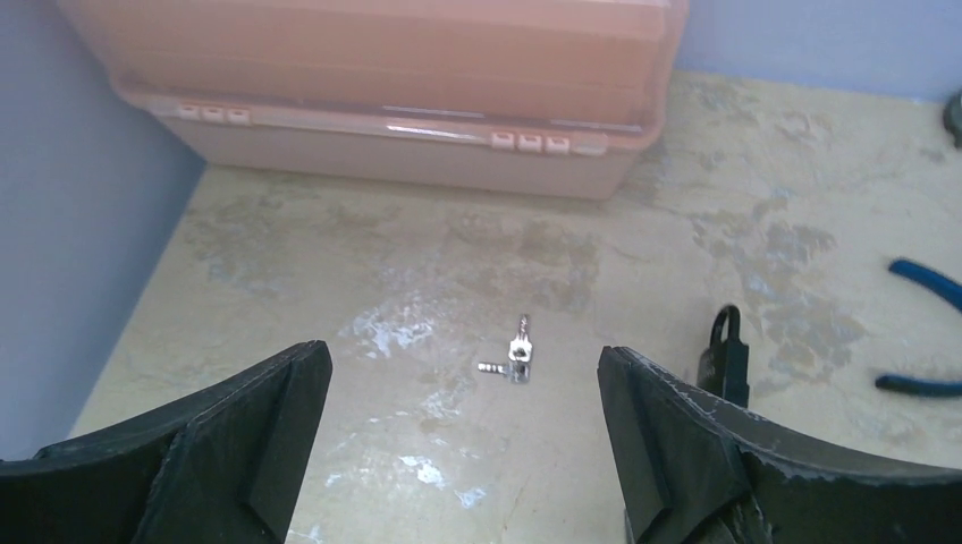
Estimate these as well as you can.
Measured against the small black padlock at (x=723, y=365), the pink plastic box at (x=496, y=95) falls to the left in the image.
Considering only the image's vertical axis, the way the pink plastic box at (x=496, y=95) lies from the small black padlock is up.
